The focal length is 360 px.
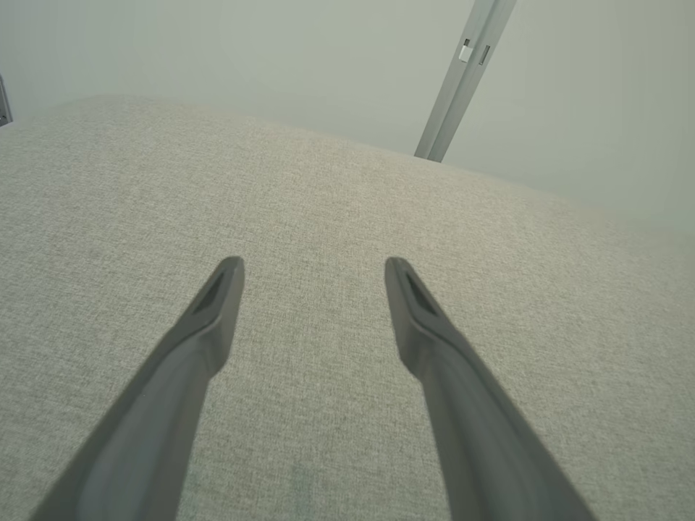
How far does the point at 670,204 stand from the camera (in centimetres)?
86.8

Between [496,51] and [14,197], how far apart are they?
2.564ft

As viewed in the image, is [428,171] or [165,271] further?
[428,171]

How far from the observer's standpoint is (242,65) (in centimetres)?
68.3

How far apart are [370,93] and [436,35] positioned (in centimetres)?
15.6

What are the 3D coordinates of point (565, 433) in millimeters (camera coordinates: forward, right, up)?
(209, 121, -96)

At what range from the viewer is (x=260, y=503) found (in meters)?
0.148

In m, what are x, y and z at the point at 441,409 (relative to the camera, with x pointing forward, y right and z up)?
(0.072, 0.018, -0.029)

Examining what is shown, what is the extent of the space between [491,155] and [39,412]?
0.869 m

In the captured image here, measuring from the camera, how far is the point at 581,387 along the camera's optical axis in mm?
234

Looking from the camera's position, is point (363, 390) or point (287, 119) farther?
point (287, 119)

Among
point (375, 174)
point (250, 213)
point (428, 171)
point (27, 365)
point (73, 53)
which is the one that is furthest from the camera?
point (73, 53)

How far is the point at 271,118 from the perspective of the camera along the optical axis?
2.457ft

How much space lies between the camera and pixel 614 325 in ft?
0.941

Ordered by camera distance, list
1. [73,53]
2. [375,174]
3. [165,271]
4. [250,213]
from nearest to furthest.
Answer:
[165,271] → [250,213] → [375,174] → [73,53]

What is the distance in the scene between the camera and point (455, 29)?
0.647m

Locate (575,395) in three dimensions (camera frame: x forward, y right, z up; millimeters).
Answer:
(229, 138, -82)

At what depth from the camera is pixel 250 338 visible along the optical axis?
192mm

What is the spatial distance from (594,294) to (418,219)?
15.3 cm

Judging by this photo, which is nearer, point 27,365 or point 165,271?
point 27,365

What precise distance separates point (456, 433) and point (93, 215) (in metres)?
0.260

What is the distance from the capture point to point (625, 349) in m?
0.270

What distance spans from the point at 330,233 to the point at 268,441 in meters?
0.158
